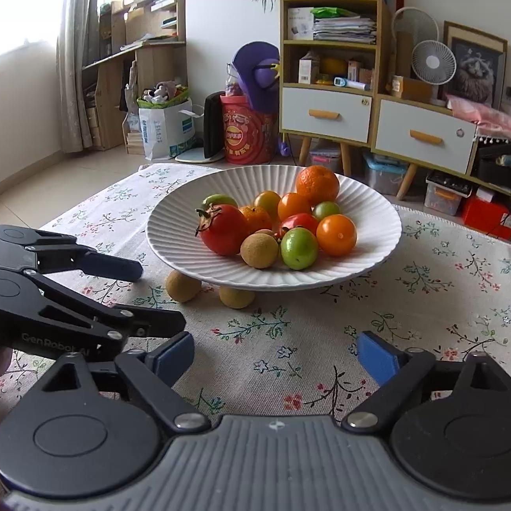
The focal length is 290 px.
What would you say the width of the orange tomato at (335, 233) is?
2.8 cm
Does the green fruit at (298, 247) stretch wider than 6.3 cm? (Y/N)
N
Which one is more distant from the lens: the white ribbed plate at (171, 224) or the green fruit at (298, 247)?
the white ribbed plate
